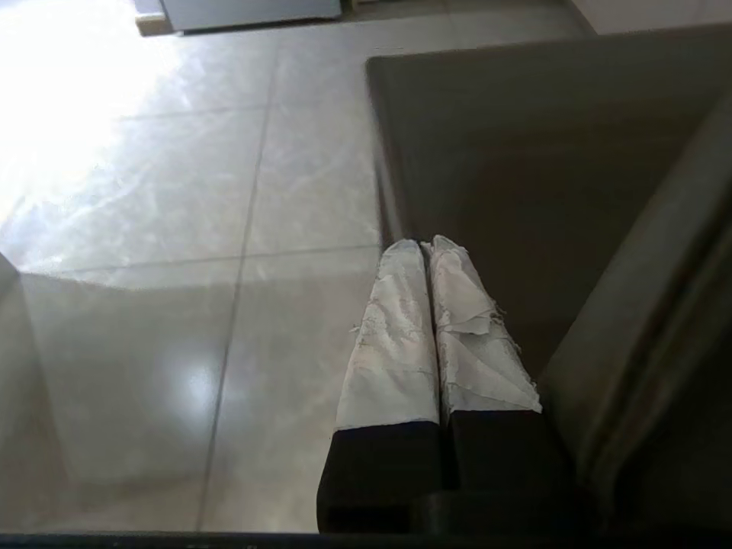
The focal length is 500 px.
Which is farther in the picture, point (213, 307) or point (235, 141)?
point (235, 141)

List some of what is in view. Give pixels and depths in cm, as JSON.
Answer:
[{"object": "tiled floor", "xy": [142, 229], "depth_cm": 119.1}]

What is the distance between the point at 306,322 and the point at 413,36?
1.22 meters

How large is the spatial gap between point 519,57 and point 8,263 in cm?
114.9

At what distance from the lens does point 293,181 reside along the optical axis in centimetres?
126.8

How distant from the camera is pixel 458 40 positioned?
167.6 cm

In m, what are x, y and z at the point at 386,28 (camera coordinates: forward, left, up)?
(1.782, -0.073, 0.883)

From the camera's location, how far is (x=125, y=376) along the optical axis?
0.93m

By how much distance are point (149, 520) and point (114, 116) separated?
1.23 metres

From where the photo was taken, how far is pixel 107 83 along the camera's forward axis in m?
1.67

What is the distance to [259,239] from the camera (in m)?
1.14

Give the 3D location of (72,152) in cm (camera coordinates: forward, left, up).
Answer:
(142.0, 83.1, 34.6)

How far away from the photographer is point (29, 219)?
123.9cm

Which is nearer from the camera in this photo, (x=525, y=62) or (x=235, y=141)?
(x=525, y=62)

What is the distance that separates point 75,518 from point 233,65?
1421 millimetres

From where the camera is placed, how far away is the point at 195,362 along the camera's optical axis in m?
0.94

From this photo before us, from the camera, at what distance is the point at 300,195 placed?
1227 millimetres

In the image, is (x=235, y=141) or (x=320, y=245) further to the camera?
(x=235, y=141)
